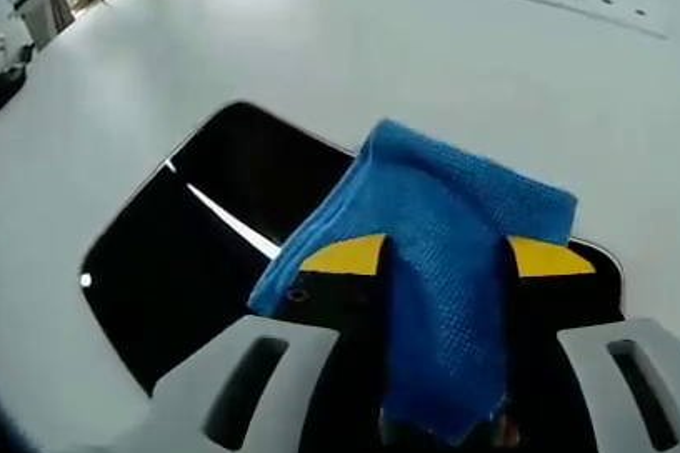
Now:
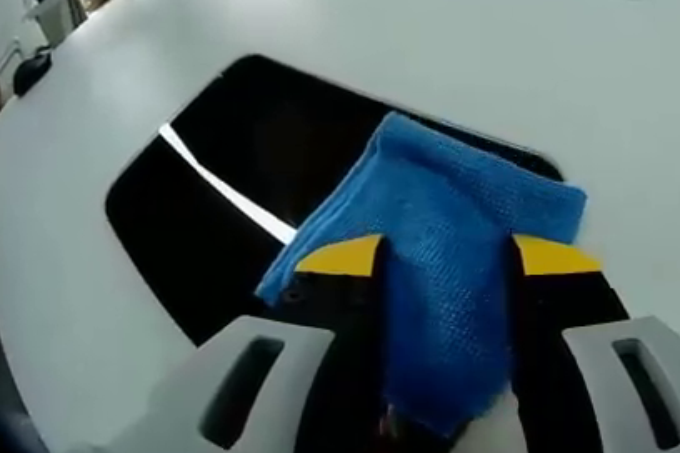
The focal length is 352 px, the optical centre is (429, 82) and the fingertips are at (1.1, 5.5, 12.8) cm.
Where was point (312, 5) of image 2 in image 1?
[303, 23]
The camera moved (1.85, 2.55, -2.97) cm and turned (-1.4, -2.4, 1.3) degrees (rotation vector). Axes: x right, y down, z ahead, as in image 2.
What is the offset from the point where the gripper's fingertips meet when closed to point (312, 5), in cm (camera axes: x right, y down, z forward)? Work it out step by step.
Same point in image 1: (303, 23)
Lens distortion: too large to triangulate
Estimated depth ≈ 29.6 cm
Right of the camera ≈ -10.5 cm
Down from the camera ≈ -6.8 cm
From the fingertips = (right, down, depth) − fingertips = (-10.5, -6.8, 29.6) − (1.1, 5.5, 12.8) = (-11.6, -12.3, 16.8) cm
Would the fingertips close on that exact spot? no
